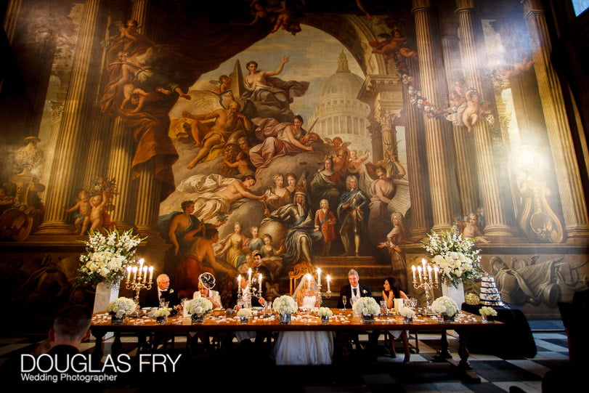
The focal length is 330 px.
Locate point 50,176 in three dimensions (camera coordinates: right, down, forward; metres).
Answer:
(-6.86, -0.57, 9.18)

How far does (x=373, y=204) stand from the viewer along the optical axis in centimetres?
1002

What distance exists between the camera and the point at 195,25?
35.9ft

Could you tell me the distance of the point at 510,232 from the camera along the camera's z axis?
933 cm

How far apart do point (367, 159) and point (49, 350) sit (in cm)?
919

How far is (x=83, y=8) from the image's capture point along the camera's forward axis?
34.3 feet

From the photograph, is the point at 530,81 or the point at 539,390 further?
the point at 530,81

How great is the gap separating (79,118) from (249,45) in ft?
18.9

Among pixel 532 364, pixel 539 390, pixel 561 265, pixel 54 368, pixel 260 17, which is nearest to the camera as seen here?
pixel 54 368

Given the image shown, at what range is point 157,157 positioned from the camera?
9.88 m

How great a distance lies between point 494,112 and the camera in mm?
10219

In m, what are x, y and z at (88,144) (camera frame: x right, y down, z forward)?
(-6.08, -1.55, 9.66)

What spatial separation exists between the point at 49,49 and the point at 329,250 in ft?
34.6

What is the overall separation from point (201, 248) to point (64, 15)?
28.4ft

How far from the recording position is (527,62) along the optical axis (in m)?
10.5

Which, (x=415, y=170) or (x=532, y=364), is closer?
(x=532, y=364)

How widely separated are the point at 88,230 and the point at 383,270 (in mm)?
8334

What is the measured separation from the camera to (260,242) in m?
9.58

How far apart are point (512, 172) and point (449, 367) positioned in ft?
23.3

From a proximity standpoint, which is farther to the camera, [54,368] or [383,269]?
[383,269]

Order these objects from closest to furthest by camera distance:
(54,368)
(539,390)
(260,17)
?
1. (54,368)
2. (539,390)
3. (260,17)

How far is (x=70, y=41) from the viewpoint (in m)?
10.3

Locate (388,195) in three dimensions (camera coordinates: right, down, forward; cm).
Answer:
(291, -2, 1008)
